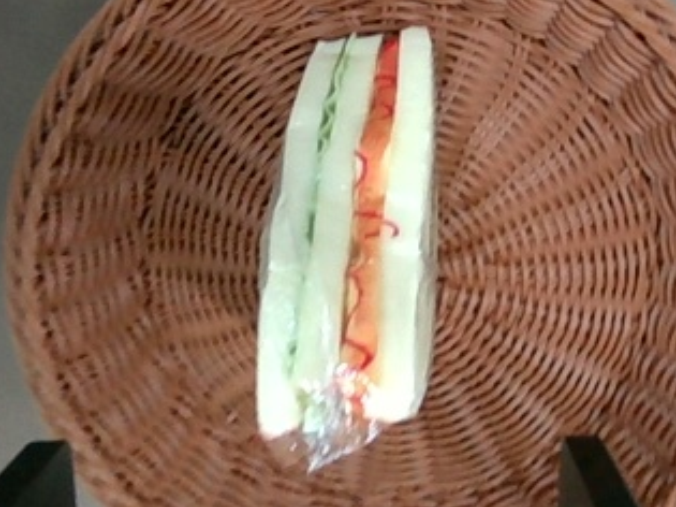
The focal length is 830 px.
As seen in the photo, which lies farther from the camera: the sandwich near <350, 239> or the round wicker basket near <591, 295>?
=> the round wicker basket
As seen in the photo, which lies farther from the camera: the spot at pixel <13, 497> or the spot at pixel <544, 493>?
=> the spot at pixel <544, 493>
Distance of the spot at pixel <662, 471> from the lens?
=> 322 mm
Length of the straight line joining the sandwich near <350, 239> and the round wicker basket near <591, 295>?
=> 125 mm
